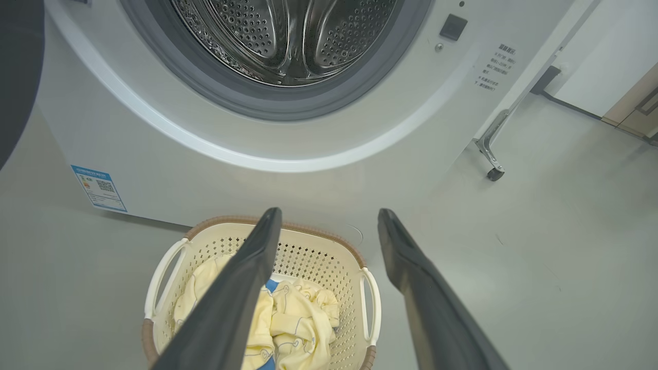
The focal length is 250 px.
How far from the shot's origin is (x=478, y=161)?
113.1 centimetres

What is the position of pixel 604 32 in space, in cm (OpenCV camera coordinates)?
(273.9, -145.6, 232.2)

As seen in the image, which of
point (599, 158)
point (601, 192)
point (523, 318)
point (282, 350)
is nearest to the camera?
point (282, 350)

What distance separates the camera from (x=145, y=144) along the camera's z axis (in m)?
0.36

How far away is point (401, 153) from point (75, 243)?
58.9 cm

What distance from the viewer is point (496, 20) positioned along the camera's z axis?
0.25 meters

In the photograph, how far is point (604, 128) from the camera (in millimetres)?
2418

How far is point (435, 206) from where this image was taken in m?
0.81

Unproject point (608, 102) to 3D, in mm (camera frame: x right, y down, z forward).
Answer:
(2988, -816, 2544)

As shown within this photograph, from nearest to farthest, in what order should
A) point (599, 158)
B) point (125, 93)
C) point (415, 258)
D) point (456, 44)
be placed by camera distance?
point (415, 258)
point (456, 44)
point (125, 93)
point (599, 158)

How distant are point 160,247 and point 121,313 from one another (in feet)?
0.40

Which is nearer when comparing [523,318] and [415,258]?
[415,258]

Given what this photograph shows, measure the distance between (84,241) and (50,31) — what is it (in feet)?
1.21

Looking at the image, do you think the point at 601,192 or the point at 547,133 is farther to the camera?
the point at 547,133

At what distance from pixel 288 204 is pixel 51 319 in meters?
0.40

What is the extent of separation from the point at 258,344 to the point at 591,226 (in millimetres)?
1327

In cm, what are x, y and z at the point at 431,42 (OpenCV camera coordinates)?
(11.3, -14.9, 27.3)

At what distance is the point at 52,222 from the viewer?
0.46 metres

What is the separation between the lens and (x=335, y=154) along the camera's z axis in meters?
0.38

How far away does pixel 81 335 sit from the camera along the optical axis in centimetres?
35.8

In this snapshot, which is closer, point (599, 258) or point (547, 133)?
point (599, 258)

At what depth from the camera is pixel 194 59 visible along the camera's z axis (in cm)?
30.8

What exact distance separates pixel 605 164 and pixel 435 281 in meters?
2.38
